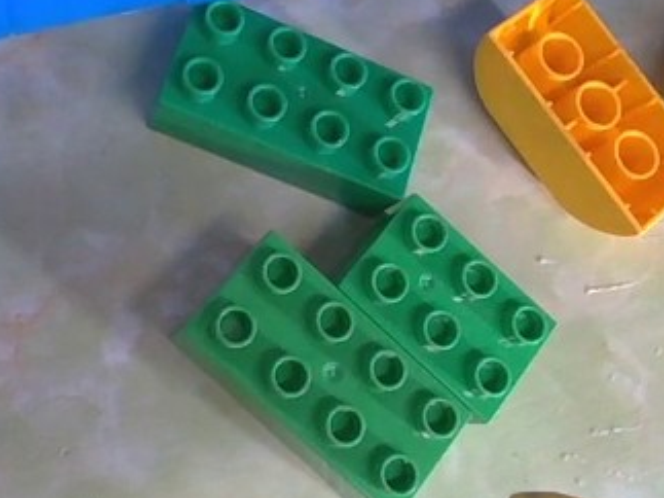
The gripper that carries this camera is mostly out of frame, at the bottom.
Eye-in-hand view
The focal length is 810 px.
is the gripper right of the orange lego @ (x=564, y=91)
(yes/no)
no
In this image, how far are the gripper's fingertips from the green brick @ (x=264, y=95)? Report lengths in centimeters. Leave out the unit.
11.3
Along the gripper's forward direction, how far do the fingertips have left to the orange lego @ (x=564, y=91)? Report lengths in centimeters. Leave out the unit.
13.8
